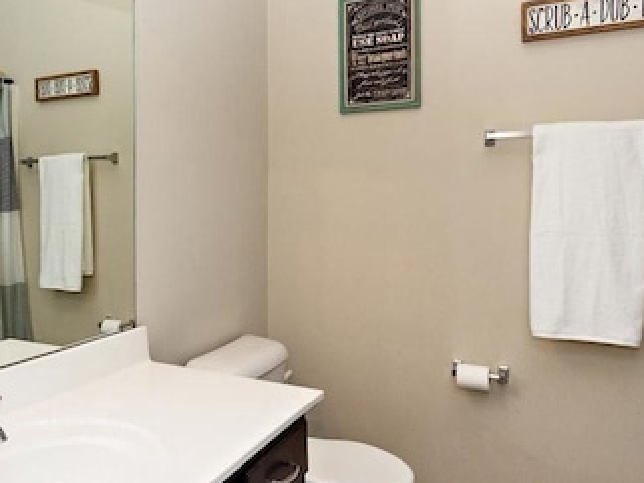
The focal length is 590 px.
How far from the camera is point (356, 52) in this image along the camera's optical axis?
2.22 m

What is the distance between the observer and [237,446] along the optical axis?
104 centimetres

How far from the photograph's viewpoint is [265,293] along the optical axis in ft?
7.88

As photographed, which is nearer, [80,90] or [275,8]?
[80,90]

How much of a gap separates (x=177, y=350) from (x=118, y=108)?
29.9 inches

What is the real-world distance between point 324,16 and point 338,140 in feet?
1.57

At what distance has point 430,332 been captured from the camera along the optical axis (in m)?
2.23

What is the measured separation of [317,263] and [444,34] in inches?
37.2

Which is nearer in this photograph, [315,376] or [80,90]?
[80,90]

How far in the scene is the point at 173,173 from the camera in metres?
1.73

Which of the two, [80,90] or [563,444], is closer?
[80,90]

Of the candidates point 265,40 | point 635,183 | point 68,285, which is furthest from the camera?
point 265,40

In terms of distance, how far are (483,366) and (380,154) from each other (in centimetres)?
81

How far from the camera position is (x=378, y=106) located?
2.21 metres

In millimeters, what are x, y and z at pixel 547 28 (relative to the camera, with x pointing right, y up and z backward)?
(696, 684, -2015)

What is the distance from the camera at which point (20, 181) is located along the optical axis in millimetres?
1213

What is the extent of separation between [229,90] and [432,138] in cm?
73

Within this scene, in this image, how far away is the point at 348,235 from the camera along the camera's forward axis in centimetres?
230

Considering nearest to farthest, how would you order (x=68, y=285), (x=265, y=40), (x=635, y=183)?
(x=68, y=285)
(x=635, y=183)
(x=265, y=40)

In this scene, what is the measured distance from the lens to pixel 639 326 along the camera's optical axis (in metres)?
1.94

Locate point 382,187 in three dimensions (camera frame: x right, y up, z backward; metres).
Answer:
(0.21, 0.20, -2.24)

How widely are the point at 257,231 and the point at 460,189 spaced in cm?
74

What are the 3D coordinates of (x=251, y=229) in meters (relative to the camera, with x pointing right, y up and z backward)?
(-0.28, 0.05, -2.25)
